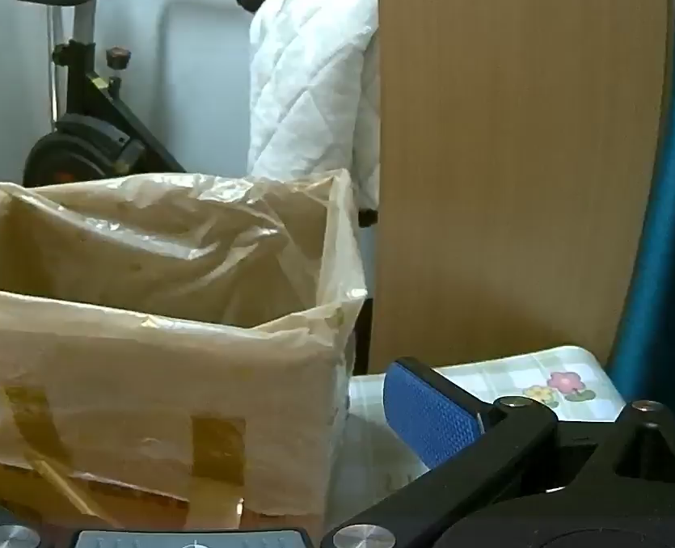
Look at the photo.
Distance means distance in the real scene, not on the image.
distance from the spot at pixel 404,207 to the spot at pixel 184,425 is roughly 448 mm
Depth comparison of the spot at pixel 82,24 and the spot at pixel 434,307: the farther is the spot at pixel 82,24.
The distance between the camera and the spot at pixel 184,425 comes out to 294 mm.
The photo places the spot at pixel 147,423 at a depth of 295 mm.
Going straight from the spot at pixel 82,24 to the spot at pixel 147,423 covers 1205 mm.
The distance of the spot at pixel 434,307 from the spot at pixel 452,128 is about 216 mm.
